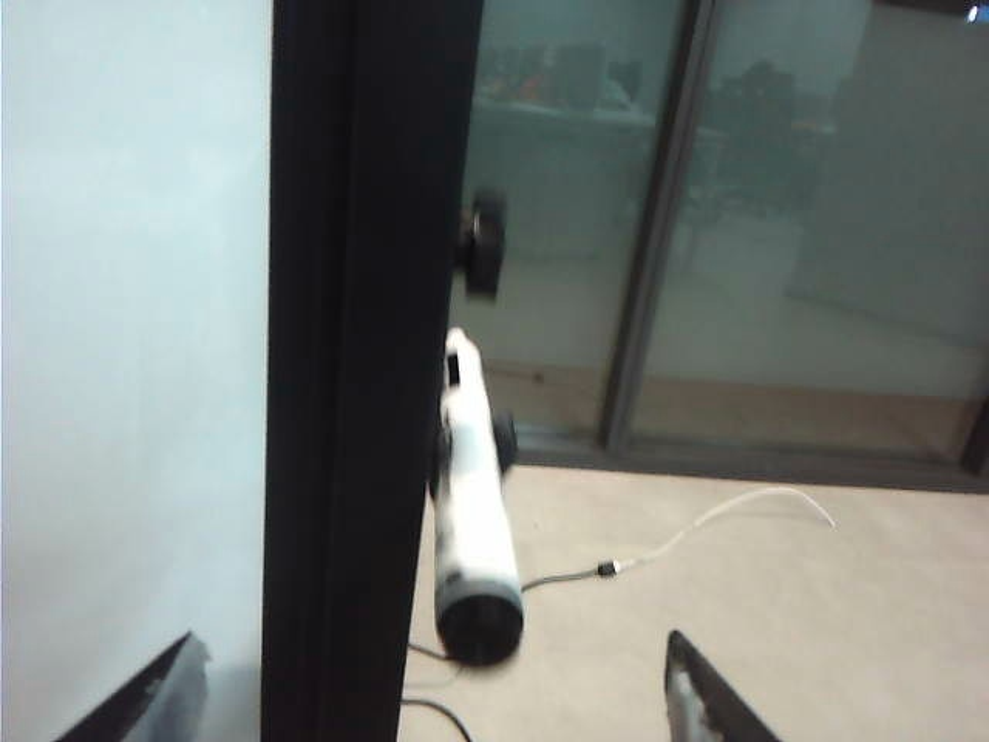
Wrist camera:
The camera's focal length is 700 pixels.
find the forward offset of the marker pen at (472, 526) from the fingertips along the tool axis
1.4 inches
